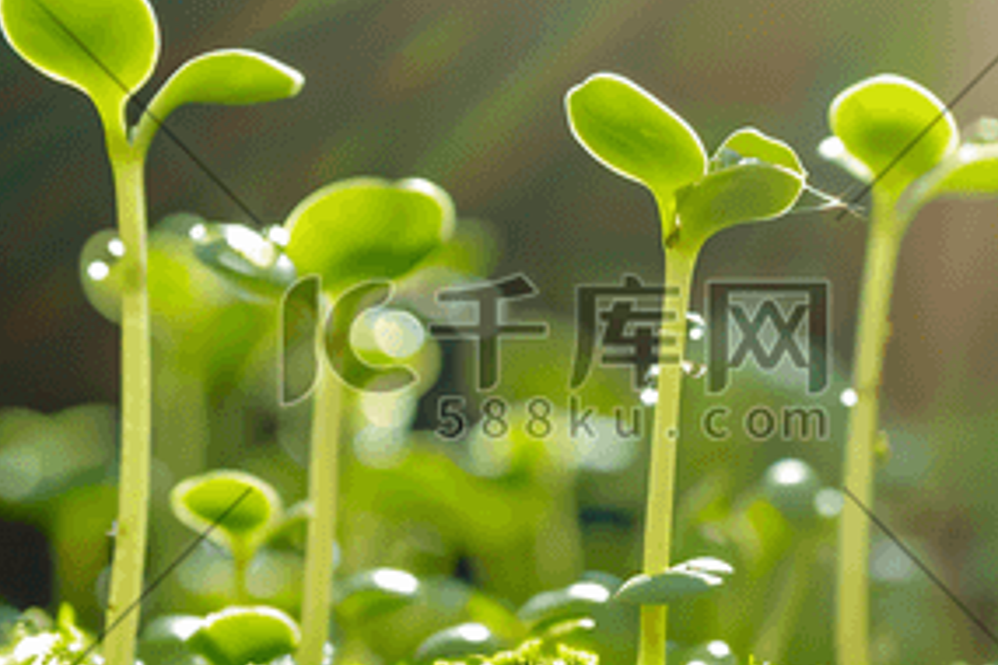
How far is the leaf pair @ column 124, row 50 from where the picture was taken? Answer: 11.0 cm
